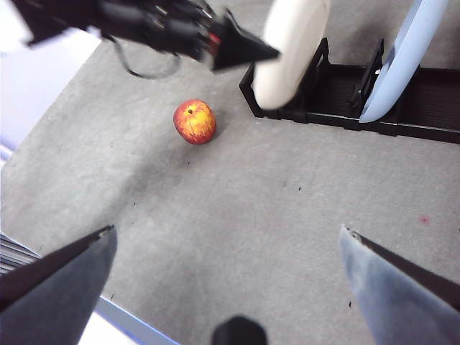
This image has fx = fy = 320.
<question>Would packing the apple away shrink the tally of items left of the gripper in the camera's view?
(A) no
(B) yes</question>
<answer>B</answer>
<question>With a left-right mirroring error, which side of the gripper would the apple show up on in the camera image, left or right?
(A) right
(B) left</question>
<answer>A</answer>
